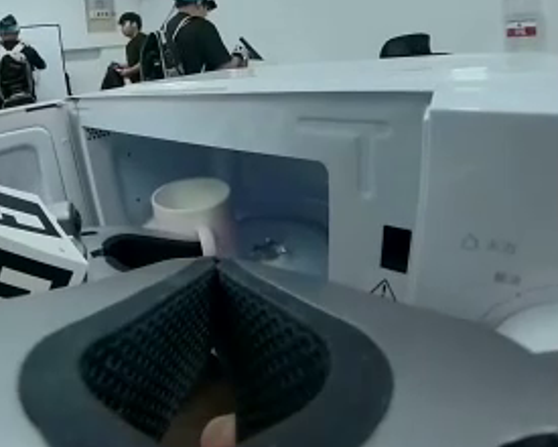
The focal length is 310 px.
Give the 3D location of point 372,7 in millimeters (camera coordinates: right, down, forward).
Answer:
(814, -1622, 1998)

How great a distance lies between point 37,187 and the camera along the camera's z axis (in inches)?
10.81

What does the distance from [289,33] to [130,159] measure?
8.809ft

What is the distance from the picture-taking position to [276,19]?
244.5 centimetres

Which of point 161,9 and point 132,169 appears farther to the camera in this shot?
point 161,9

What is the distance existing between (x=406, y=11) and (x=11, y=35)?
3.31 m

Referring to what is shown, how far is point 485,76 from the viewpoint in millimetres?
117

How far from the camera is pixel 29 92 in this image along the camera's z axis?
6.335 feet

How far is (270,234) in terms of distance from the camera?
1.463 ft

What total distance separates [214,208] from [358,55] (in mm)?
2508

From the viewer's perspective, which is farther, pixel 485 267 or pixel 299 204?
pixel 299 204

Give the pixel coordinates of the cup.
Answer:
(187, 204)

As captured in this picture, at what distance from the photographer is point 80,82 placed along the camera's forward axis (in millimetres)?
3042

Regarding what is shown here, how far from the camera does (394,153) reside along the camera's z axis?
11.4 cm

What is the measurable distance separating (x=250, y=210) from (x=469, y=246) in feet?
1.42

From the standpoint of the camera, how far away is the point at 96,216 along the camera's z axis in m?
0.33

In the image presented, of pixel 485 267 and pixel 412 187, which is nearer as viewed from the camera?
pixel 485 267

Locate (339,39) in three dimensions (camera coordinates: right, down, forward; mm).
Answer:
(569, -1494, 2270)
